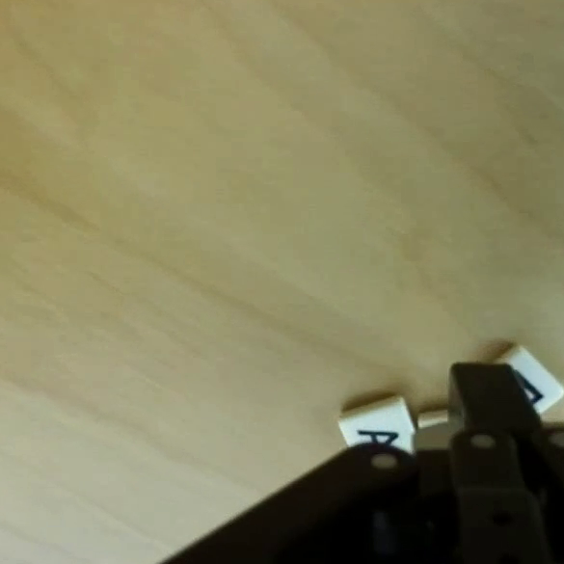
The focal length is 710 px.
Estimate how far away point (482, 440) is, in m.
0.128
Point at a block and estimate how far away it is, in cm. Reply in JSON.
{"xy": [378, 423], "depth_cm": 19.2}
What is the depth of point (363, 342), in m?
0.185
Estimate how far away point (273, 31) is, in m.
0.154
